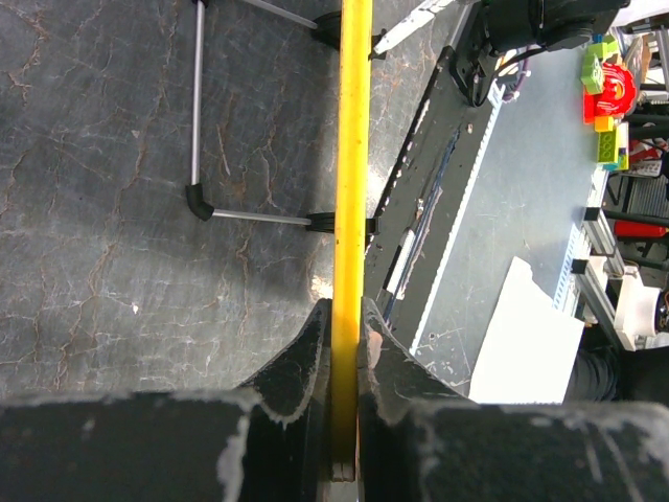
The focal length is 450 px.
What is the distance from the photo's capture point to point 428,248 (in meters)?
0.492

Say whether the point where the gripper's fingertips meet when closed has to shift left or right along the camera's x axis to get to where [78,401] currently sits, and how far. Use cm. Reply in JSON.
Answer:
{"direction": "left", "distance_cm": 2.4}

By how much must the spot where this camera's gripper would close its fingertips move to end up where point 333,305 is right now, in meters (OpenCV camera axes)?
(-0.003, -0.006, -0.045)

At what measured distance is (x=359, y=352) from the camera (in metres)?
0.100

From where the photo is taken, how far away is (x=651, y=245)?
12.380ft

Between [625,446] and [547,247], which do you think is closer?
[625,446]

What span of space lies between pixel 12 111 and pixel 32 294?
0.094 m

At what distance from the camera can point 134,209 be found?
0.277 metres

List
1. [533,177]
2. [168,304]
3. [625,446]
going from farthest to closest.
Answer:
1. [533,177]
2. [168,304]
3. [625,446]

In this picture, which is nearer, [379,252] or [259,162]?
[259,162]

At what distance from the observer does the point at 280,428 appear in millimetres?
44

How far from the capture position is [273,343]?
35.6cm

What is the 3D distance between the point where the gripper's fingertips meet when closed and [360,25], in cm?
8.5

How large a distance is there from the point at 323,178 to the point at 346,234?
0.284 metres

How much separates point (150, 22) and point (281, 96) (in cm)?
10.2

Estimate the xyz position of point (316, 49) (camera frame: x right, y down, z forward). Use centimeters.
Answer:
(-1.5, -16.3, 36.6)

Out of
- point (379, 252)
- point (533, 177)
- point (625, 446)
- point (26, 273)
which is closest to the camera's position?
point (625, 446)

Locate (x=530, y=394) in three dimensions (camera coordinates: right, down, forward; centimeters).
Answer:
(31.3, 23.0, 70.8)

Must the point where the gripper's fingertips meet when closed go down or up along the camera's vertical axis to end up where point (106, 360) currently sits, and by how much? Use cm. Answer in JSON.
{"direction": "down", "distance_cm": 4.6}

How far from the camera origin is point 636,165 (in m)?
3.671

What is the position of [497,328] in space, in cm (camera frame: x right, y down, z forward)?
(22.4, 10.7, 61.2)

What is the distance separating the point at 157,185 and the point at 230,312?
0.332 ft

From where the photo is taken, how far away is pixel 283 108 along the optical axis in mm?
348

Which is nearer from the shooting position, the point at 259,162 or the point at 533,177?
the point at 259,162

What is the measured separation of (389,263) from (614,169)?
71.0 centimetres

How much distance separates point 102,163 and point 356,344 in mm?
222

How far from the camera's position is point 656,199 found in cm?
375.9
